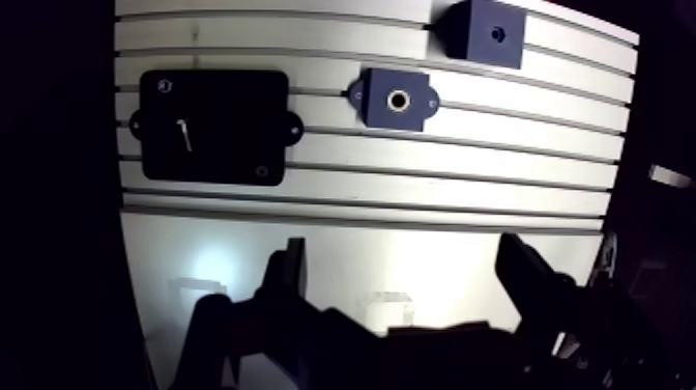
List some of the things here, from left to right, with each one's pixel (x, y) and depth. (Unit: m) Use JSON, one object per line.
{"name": "black rectangular plate", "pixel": [223, 127], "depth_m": 0.499}
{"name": "dark blue box", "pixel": [382, 98], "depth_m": 0.479}
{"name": "dark blue box", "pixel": [484, 31], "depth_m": 0.409}

